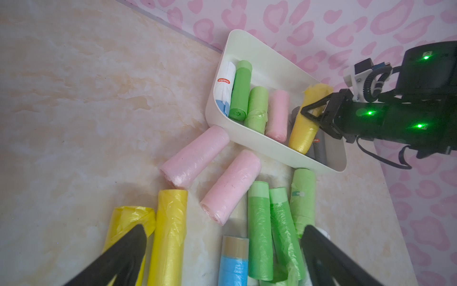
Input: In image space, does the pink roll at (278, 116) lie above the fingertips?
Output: Yes
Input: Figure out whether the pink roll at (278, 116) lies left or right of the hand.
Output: Right
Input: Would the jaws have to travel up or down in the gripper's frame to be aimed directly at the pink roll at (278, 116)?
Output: Down
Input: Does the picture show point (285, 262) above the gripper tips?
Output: No
